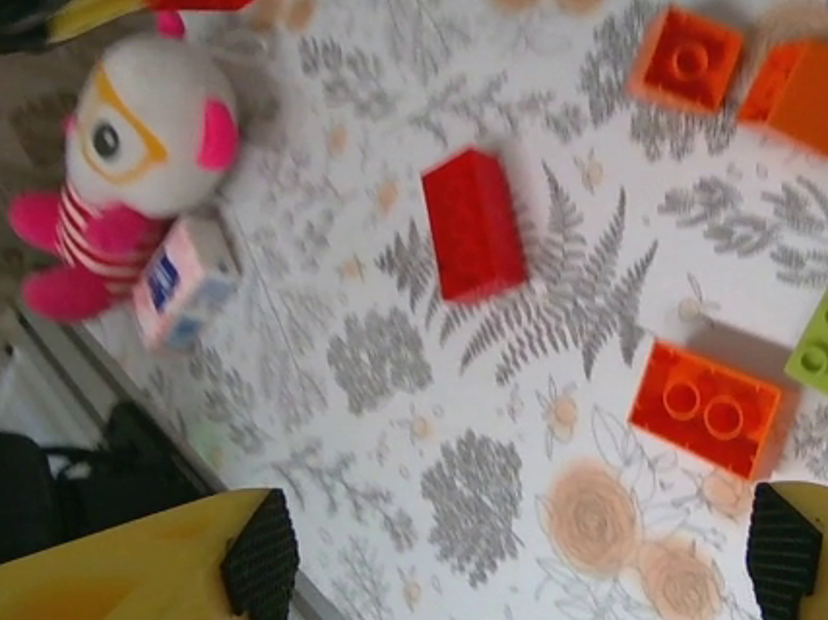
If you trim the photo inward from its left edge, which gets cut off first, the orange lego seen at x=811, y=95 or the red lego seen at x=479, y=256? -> the red lego
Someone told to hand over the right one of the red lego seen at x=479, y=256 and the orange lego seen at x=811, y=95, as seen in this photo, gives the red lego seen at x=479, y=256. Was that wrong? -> yes
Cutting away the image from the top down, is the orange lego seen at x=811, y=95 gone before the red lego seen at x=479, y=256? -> yes
